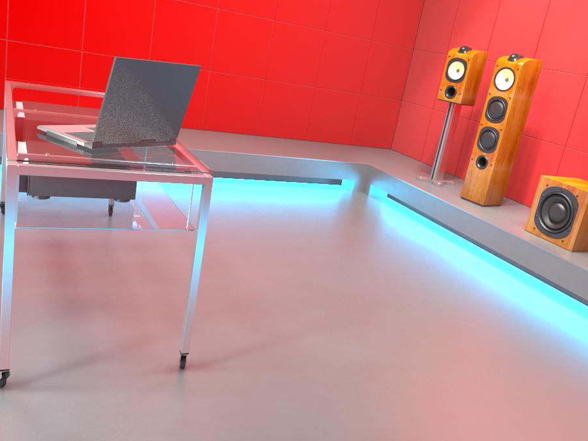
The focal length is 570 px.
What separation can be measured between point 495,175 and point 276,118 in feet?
6.81

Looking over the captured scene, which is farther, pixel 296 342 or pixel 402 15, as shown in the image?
pixel 402 15

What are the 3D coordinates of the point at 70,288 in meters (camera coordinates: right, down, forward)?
(-0.90, 0.27, 2.34)

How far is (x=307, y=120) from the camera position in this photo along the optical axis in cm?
533

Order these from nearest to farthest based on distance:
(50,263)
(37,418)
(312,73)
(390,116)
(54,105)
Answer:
1. (37,418)
2. (54,105)
3. (50,263)
4. (312,73)
5. (390,116)

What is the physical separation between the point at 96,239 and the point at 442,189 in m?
2.59

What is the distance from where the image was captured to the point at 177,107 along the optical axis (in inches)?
73.9

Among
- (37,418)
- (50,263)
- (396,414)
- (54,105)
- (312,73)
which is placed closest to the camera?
(37,418)

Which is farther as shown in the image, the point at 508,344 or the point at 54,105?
the point at 508,344

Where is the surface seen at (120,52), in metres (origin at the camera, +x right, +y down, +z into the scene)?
(-1.34, -1.30, 4.44)

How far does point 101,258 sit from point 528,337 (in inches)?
79.3

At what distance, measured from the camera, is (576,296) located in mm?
3269

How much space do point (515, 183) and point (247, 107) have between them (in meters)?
2.33

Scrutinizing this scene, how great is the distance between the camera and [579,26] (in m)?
3.93

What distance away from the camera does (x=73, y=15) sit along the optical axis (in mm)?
4226

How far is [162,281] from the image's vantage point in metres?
2.55

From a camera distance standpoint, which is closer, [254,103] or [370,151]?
[254,103]

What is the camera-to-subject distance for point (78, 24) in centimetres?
426

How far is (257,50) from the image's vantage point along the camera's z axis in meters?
4.90

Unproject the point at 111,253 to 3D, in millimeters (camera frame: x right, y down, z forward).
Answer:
(-864, 156, 2746)

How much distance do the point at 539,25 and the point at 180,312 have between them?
3.51 metres

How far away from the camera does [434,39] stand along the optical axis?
5.28 m

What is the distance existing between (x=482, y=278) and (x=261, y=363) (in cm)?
177
